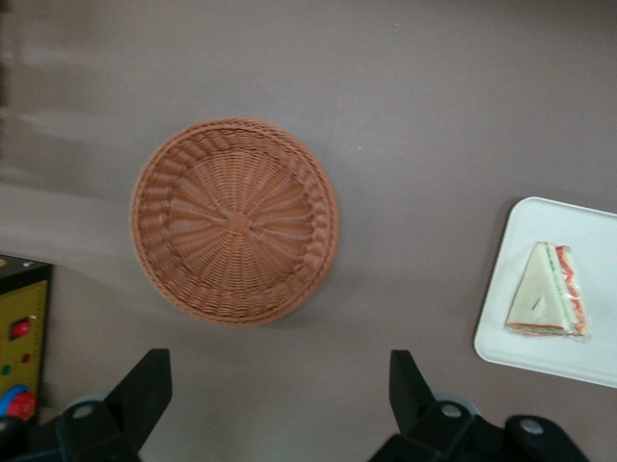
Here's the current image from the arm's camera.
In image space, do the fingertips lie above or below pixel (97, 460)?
The fingertips appear above pixel (97, 460) in the camera image.
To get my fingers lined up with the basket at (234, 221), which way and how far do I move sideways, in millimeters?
Best guess: 101 mm left.
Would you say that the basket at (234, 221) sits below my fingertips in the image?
No.
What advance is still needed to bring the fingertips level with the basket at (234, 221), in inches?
16.1 in more.
